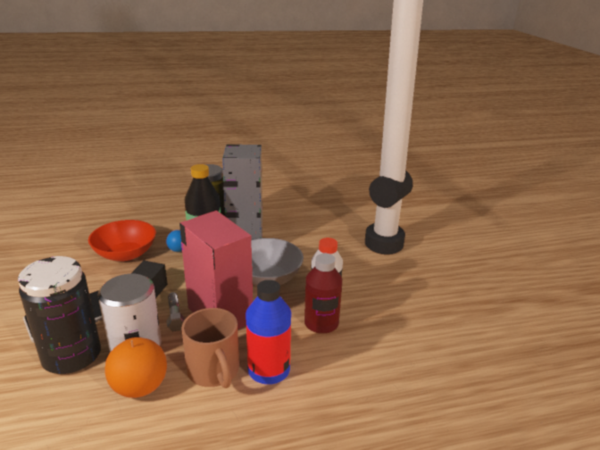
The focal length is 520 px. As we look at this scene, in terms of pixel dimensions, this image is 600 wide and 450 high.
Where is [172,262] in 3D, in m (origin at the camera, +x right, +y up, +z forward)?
(-0.239, -0.070, 0.975)

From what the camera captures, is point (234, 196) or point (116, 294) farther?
point (234, 196)

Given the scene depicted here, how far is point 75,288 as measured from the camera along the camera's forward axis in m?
0.681

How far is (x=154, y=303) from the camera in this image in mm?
739

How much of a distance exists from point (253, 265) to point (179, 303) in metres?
0.155

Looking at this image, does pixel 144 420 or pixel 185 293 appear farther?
pixel 185 293

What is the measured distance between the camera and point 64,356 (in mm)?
707

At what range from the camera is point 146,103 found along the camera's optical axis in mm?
1824

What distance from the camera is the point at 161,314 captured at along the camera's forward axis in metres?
0.844

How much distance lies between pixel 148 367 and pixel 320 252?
31.5cm

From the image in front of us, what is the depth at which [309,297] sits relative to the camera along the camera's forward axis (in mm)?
791

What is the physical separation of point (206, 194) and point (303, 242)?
0.245 metres

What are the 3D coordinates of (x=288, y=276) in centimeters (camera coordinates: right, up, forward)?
(-1.9, -8.7, 87.9)

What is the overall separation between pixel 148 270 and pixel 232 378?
0.843 feet

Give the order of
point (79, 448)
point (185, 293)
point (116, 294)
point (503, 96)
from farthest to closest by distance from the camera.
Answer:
point (503, 96) > point (185, 293) > point (116, 294) > point (79, 448)

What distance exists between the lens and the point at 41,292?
0.655m

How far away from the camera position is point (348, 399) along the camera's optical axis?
2.297 ft
